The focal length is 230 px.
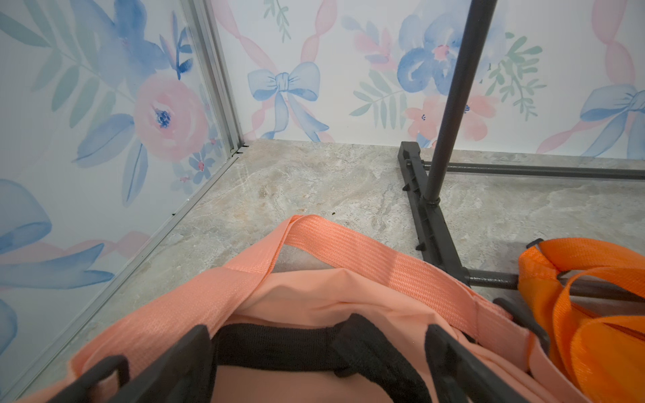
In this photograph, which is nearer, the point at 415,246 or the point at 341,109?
the point at 415,246

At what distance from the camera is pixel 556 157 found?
0.374 meters

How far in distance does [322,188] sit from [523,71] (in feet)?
1.170

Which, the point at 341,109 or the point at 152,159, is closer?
the point at 152,159

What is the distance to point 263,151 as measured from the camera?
16.70 inches

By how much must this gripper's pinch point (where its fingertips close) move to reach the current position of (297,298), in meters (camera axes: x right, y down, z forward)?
(-0.015, 0.012, 0.067)

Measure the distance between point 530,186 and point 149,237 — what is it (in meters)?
0.547

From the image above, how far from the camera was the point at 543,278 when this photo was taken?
0.171 meters

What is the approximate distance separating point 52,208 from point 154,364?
26.8cm

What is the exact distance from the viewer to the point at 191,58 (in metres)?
0.384

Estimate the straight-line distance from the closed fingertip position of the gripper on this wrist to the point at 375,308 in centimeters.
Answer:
6.8

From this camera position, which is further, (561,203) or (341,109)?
(341,109)

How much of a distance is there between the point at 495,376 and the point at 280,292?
125mm

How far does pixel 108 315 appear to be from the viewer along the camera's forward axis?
0.201 meters

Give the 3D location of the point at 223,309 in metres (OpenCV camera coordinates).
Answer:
(-0.058, 0.060, 0.139)

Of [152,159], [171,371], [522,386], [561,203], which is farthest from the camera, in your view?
[152,159]

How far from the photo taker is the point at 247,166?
0.388 metres

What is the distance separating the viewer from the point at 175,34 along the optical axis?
35.0 centimetres

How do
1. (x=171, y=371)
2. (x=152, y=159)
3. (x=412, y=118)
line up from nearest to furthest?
1. (x=171, y=371)
2. (x=152, y=159)
3. (x=412, y=118)

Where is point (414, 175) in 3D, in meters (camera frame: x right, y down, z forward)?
(0.131, -0.038, 0.305)

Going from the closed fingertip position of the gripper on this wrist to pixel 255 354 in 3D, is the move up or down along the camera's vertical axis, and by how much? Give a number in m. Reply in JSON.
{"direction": "down", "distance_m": 0.041}

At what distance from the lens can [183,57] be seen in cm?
37.0

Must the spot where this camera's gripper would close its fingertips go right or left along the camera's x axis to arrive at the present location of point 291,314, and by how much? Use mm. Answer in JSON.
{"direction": "left", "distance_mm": 20}

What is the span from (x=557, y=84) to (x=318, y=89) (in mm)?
377

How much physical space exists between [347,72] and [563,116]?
14.21 inches

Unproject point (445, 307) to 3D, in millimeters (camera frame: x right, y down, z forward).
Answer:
(88, 66, 155)

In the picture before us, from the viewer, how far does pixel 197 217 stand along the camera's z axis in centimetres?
29.6
